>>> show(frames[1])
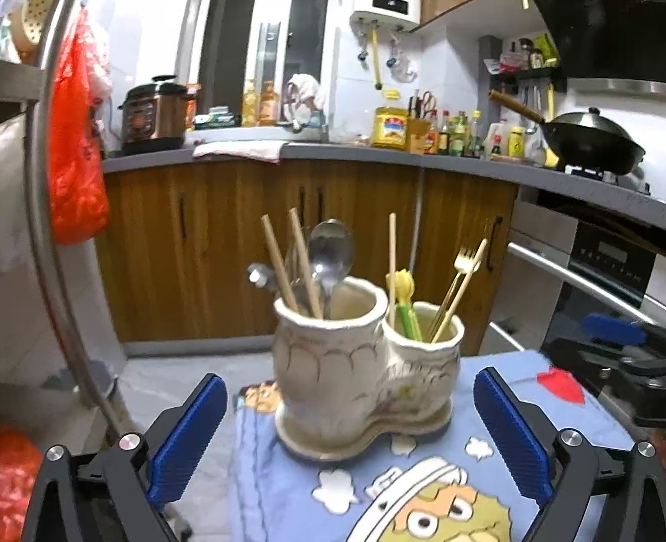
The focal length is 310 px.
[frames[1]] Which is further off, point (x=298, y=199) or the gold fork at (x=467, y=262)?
point (x=298, y=199)
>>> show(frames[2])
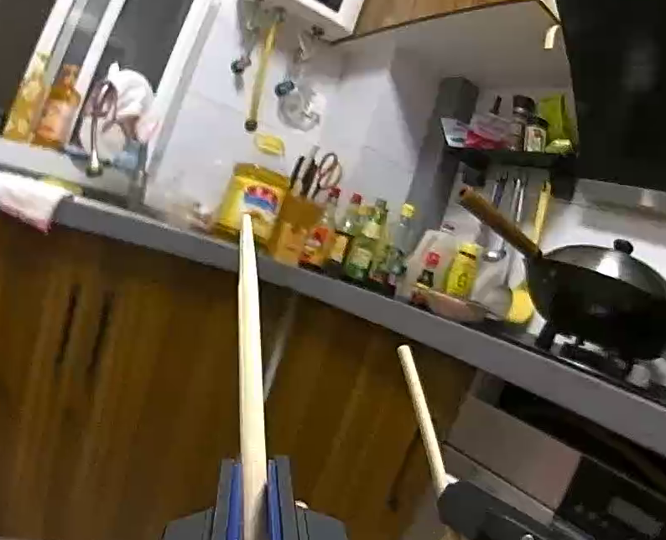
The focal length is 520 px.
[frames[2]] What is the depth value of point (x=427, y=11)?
126.0 cm
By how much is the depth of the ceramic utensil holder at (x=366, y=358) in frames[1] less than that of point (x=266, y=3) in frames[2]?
124.2 cm
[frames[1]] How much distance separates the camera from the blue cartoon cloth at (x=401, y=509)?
19.8 cm
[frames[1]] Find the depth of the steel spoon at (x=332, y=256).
25.0 cm
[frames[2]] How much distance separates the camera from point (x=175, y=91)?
148.1 cm
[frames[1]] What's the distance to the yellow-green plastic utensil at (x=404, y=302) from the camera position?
29.3 cm
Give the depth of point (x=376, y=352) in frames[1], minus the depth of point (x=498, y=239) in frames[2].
-111.2 cm
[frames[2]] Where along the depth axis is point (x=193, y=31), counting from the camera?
151.3 cm
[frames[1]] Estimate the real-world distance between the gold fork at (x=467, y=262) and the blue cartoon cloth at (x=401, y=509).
24.2 cm
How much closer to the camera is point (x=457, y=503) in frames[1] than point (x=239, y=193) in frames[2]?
117.9 cm
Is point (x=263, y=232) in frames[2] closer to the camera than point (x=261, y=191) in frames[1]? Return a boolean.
false
